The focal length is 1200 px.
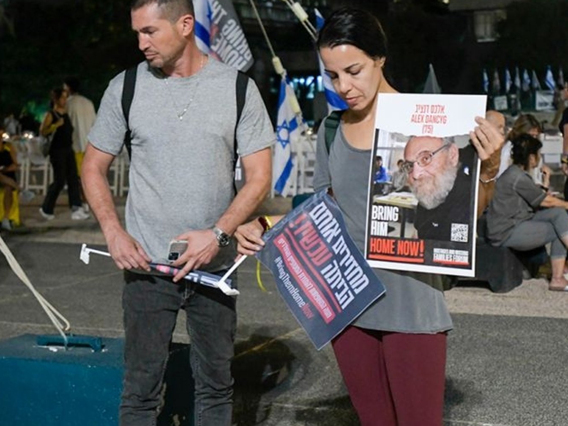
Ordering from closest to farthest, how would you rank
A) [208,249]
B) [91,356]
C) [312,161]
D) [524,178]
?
[208,249] < [91,356] < [524,178] < [312,161]

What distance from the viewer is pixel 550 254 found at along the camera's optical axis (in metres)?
10.4

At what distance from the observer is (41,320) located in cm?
896

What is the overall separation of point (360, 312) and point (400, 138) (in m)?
0.57

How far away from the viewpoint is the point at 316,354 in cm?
764

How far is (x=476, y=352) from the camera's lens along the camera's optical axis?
7.68 metres

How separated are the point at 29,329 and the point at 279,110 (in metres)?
7.21

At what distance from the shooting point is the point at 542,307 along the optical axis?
373 inches

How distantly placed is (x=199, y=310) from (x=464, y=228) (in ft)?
3.93

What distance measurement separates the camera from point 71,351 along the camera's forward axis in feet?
16.7

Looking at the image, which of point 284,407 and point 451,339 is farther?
point 451,339

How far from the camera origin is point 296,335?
827 cm

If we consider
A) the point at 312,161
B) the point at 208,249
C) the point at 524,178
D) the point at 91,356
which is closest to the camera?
the point at 208,249

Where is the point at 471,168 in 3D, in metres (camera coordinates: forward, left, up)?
(3.63, -0.56, 0.13)

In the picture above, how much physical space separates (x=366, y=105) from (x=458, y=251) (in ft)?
1.85

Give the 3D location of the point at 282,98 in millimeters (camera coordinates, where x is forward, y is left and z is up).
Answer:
(15183, 14, 1449)

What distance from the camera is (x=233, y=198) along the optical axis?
4.49 m

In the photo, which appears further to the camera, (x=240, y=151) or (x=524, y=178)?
(x=524, y=178)

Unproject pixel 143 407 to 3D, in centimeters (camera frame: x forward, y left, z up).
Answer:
(440, 52, -72)

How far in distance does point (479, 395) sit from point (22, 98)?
50124 mm

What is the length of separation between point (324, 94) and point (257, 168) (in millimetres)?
8873

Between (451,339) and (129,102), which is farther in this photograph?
(451,339)

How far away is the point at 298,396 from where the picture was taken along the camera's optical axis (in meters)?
6.59
